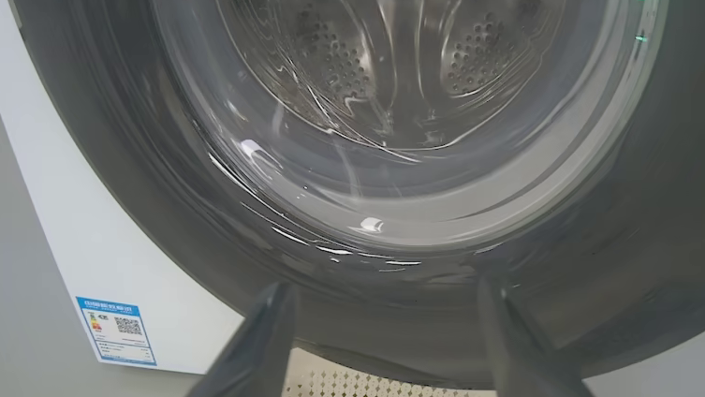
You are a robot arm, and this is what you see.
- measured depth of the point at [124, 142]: 35 cm
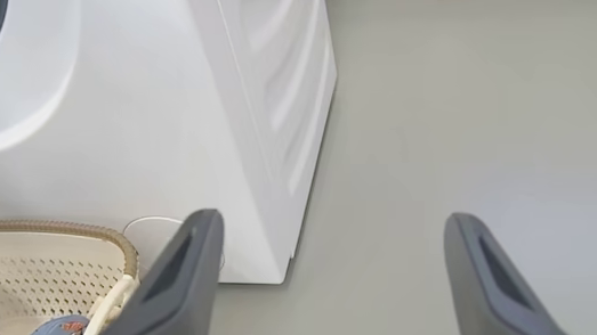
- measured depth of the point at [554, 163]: 67 cm
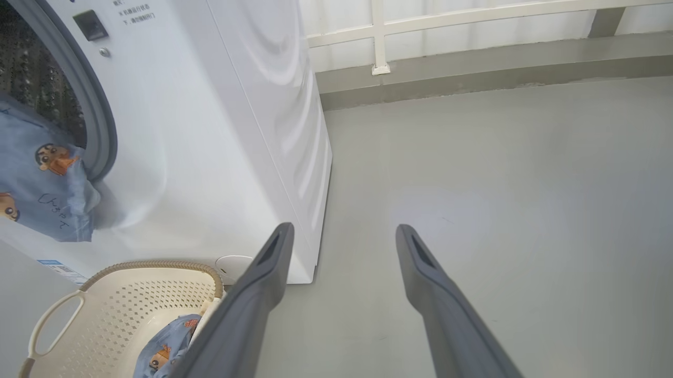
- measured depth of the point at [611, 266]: 41 cm
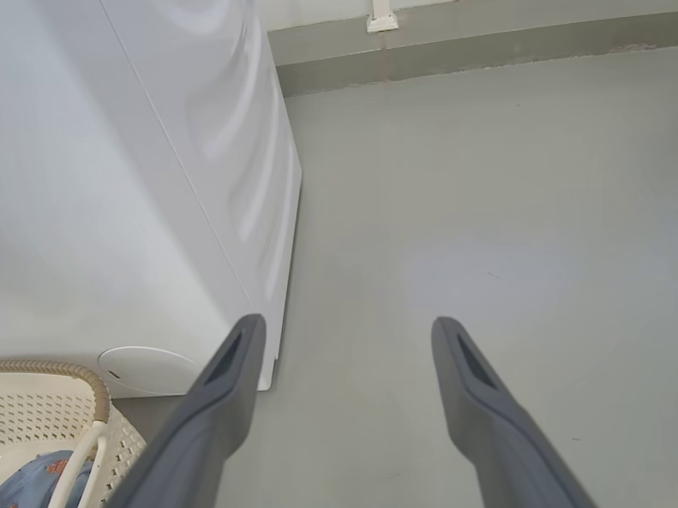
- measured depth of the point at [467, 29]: 89 cm
